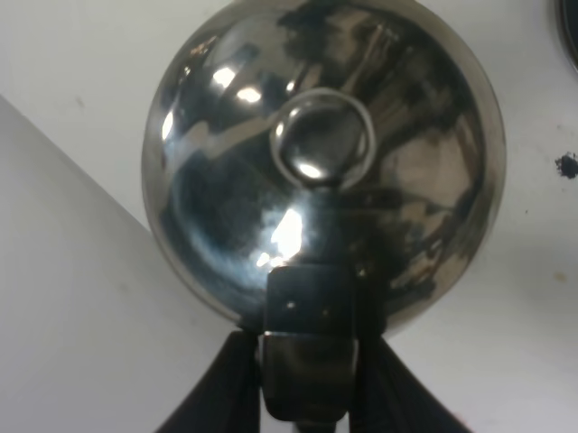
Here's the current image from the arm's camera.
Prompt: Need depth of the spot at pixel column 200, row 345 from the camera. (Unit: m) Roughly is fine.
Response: 0.44 m

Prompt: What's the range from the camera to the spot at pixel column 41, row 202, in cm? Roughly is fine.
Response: 44 cm

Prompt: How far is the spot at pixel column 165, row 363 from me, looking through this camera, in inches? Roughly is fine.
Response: 17 in

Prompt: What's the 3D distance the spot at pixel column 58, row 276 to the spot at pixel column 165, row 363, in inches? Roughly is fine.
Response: 4 in

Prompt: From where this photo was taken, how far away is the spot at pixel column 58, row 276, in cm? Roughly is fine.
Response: 42 cm

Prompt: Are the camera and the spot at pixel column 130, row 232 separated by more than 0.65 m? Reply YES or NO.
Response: NO

